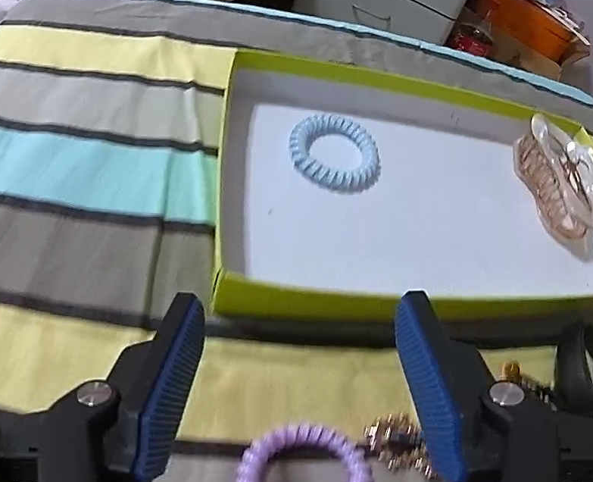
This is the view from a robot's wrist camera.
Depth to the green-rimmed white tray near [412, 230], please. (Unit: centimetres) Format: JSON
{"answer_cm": 25.2}
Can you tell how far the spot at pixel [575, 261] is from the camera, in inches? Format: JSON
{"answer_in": 10.8}
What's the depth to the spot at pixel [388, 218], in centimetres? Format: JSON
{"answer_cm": 25.2}
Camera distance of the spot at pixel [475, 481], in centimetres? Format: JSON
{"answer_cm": 6.8}
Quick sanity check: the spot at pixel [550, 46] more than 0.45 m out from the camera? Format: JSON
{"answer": true}
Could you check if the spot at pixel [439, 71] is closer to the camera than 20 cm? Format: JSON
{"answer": false}
